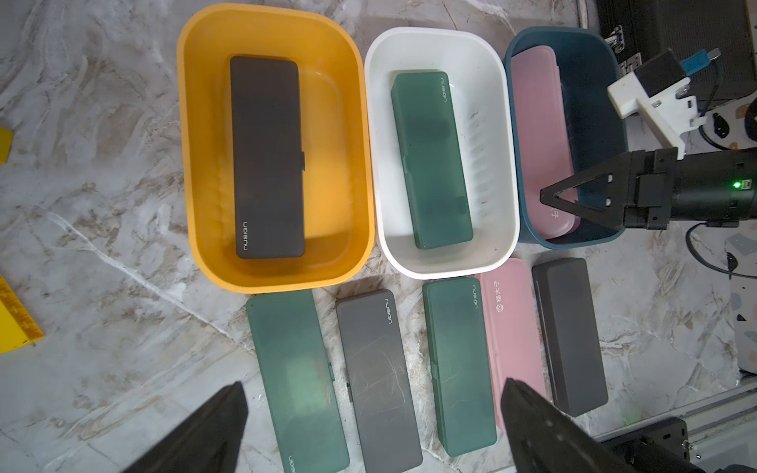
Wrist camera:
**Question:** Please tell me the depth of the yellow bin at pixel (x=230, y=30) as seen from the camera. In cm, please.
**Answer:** I'd say 24.8 cm.

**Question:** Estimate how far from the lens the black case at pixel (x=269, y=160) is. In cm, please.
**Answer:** I'd estimate 27.1 cm.

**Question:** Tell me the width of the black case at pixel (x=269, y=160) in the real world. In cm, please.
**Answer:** Roughly 6.8 cm.

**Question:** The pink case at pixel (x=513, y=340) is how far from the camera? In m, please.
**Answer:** Around 0.343 m.

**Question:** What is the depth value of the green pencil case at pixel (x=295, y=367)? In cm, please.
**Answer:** Roughly 27.9 cm.

